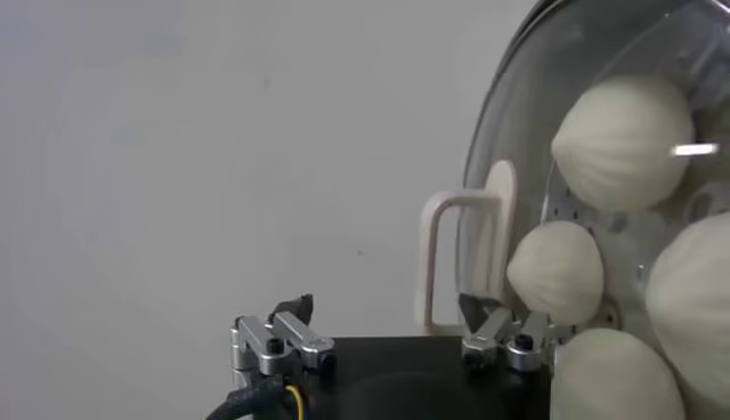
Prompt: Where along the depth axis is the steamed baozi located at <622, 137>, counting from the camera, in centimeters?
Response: 19.1 cm.

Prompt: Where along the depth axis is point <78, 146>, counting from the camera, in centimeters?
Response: 51.4 cm.

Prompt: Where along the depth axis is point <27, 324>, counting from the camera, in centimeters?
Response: 54.0 cm.

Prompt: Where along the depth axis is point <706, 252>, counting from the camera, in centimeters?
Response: 13.1 cm.

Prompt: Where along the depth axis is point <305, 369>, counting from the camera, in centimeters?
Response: 15.3 cm.

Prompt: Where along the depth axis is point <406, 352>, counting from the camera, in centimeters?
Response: 16.4 cm.

